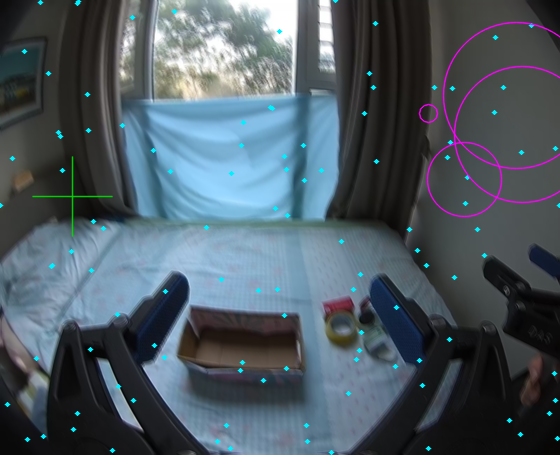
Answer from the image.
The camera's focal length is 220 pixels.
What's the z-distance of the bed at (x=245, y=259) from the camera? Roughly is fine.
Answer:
Approx. 0.86 m.
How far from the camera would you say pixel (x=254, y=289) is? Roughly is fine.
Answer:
Approx. 0.73 m.
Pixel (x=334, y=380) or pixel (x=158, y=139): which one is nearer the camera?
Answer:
Pixel (x=334, y=380).
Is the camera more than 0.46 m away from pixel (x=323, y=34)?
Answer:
Yep.
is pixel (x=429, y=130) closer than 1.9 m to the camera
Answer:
Yep.
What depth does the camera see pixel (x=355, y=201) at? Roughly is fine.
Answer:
Approx. 1.07 m.
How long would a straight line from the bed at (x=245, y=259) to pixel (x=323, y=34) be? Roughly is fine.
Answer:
Approx. 1.20 m.
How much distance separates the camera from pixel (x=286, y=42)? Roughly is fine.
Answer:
Approx. 0.88 m.
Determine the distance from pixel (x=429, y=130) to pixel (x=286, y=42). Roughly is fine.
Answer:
Approx. 0.88 m.
